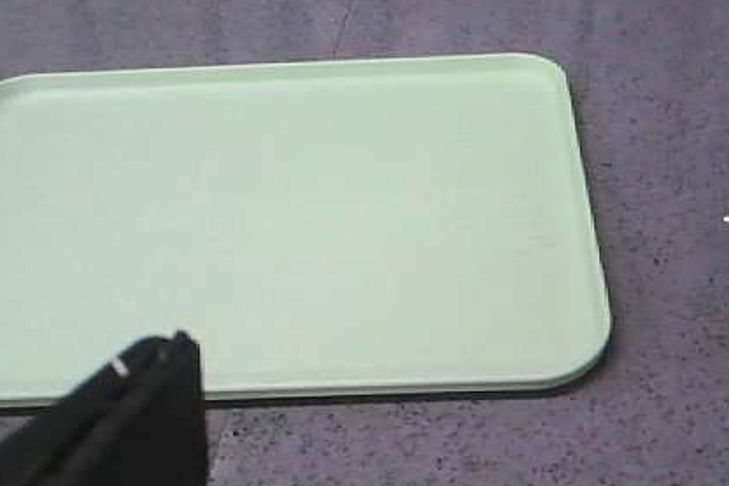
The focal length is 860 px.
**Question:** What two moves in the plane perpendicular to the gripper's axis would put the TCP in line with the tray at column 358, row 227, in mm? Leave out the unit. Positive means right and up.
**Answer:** (-53, -118)

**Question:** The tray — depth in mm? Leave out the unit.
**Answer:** 439

